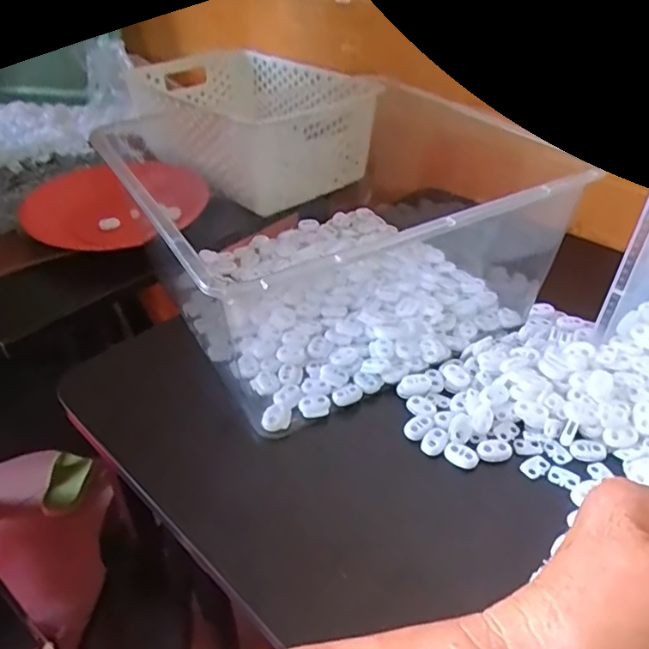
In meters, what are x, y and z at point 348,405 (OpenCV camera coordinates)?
(0.018, 0.059, 0.411)

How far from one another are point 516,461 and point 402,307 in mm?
164

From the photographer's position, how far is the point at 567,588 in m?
0.216

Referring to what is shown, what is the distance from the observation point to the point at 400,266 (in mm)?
518

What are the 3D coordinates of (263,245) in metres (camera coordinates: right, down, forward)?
(-0.064, -0.082, 0.584)

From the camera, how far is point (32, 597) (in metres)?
1.157

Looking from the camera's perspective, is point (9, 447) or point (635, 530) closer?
point (635, 530)

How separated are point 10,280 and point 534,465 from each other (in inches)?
19.84

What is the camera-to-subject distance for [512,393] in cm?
39.9

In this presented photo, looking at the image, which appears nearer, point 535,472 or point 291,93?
point 535,472

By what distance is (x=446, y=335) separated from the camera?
1.502 ft

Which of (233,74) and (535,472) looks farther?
(233,74)

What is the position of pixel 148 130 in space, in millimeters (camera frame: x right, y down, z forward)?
(-247, -272, 785)

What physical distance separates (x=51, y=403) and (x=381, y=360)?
0.521 metres

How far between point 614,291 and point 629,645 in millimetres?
255

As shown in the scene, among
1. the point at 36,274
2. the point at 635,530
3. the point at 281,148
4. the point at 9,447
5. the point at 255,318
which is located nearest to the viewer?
the point at 635,530

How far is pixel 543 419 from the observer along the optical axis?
0.383 m

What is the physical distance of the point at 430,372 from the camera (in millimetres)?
429

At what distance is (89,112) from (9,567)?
0.911 meters

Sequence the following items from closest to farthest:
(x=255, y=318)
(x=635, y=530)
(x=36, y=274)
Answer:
(x=635, y=530) → (x=255, y=318) → (x=36, y=274)

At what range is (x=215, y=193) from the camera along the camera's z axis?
0.686 metres

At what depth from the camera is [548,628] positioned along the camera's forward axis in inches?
8.25
